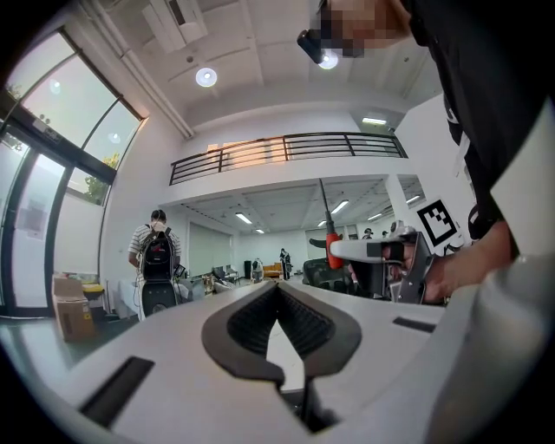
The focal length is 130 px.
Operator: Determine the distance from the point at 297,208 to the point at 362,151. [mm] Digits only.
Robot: 2580
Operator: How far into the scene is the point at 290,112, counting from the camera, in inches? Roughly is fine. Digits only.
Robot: 126
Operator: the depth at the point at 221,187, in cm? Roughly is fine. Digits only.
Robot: 246
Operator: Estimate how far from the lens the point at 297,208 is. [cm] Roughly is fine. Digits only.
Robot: 439
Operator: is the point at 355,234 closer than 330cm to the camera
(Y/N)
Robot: N
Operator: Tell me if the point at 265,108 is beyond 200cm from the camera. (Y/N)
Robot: Y
